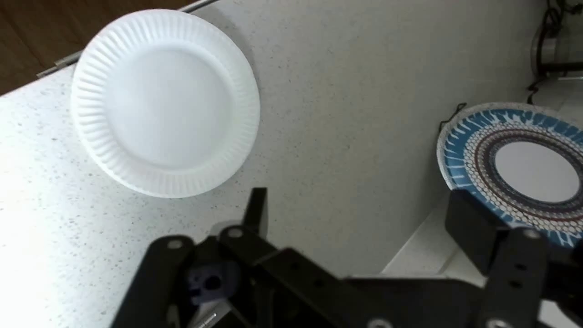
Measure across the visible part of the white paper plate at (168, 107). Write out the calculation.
Physical size ≈ 22.8 cm
Edges: (69, 103), (260, 103)
Size in the image = 260 − 69 = 191 px
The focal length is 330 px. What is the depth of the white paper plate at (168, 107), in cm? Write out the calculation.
Distance = focal length × physical size / size in the image = 330 × 22.8 / 191 = 39.4 cm
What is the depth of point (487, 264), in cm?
12.8
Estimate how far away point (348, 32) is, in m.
0.581
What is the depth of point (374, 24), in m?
0.616
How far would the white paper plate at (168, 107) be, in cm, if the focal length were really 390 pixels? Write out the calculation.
Distance = focal length × physical size / size in the image = 390 × 22.8 / 191 = 46.6 cm
